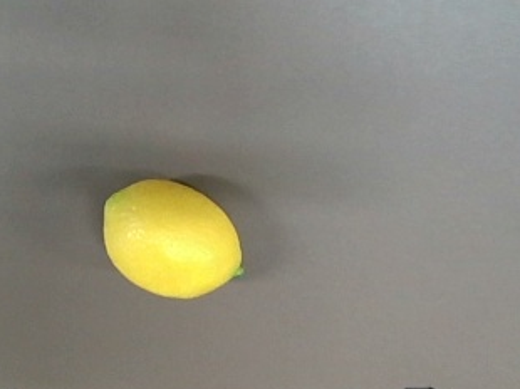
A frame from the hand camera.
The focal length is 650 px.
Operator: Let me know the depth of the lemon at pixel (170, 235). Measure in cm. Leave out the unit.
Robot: 34.8
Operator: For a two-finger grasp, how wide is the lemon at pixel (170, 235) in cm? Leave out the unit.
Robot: 7.3
